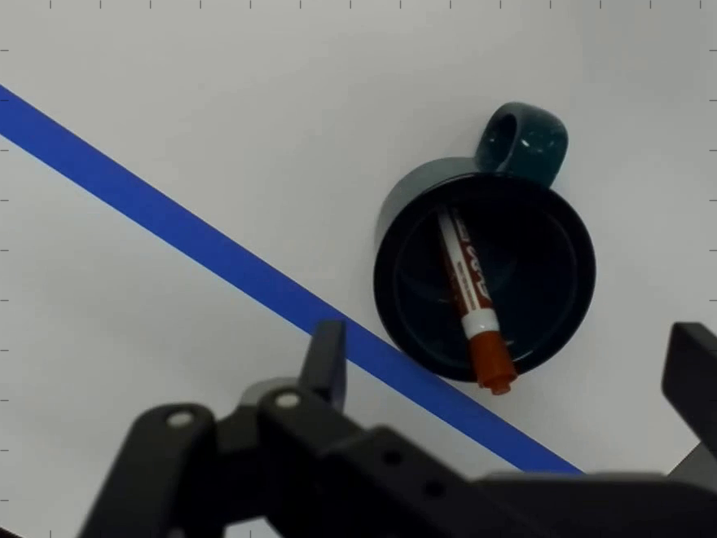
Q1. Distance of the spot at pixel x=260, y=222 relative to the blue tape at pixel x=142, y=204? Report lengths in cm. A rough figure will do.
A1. 7

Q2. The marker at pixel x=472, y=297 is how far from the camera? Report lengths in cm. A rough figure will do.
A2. 29

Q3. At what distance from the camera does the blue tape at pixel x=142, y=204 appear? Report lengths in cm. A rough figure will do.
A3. 35

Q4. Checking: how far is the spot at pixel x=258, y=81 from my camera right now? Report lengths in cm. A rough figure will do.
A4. 33

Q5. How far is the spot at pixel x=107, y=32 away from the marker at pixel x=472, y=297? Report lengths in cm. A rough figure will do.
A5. 23

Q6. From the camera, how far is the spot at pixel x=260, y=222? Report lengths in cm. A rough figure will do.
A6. 35

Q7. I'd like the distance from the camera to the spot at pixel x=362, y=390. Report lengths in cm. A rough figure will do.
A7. 39

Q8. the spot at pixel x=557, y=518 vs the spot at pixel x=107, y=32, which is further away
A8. spot at pixel x=107, y=32

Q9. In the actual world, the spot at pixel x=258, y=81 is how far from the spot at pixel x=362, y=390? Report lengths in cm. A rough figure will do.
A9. 20

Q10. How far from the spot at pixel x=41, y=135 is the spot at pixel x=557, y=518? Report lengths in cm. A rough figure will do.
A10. 34

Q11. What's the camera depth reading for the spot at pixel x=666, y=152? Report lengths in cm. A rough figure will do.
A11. 34

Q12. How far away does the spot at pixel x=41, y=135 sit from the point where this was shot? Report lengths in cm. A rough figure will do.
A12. 33

